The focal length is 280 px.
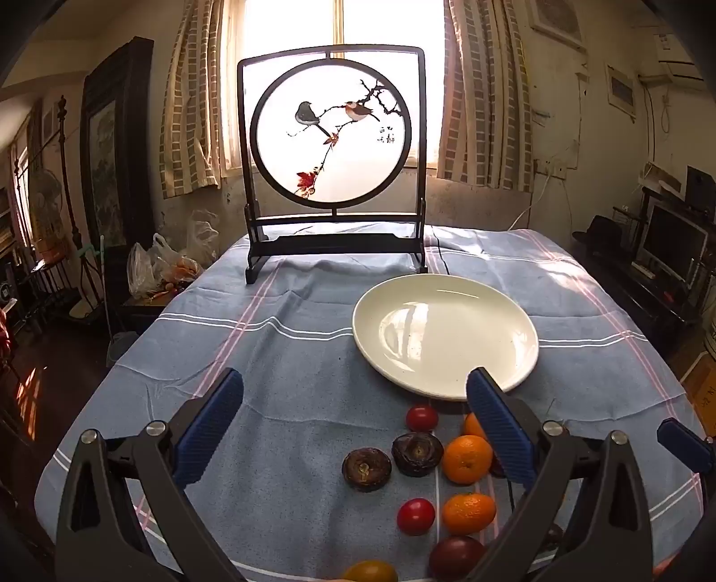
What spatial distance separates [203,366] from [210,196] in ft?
3.91

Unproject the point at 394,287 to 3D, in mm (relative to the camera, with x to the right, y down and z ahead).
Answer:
(63, -11, 433)

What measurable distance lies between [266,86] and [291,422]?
55.0 centimetres

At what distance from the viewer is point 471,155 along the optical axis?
86.9 cm

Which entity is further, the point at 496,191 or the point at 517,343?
the point at 496,191

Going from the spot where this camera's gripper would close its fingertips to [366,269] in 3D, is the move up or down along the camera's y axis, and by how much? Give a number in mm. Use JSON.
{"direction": "up", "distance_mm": 85}

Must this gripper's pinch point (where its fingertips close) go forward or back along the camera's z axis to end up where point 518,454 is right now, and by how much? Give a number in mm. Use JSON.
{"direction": "back", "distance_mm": 69}

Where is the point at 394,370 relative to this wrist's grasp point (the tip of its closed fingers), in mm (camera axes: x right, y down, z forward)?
(47, 53, 176)

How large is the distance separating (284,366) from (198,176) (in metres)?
1.03

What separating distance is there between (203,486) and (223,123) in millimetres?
1375

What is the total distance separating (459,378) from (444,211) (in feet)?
3.43

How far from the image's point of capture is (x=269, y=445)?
231 millimetres

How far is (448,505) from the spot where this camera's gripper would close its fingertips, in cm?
14.9

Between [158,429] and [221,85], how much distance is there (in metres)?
1.47

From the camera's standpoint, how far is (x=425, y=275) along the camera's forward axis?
0.45m

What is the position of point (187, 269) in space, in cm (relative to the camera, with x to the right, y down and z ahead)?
(-73.7, -11.1, 105.6)

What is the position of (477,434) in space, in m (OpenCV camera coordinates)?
(0.114, 0.130, 0.212)

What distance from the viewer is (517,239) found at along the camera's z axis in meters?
0.69

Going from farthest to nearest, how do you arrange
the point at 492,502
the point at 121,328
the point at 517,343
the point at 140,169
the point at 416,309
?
1. the point at 121,328
2. the point at 140,169
3. the point at 416,309
4. the point at 517,343
5. the point at 492,502

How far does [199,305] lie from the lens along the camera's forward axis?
43.2cm

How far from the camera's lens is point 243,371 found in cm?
31.2

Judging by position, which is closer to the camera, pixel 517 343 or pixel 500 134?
pixel 517 343

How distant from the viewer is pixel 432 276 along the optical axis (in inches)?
17.78

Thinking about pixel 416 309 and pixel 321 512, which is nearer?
pixel 321 512

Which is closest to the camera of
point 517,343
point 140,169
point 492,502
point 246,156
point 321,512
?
point 492,502

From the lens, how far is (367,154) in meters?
0.47

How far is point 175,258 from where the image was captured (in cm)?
106.5
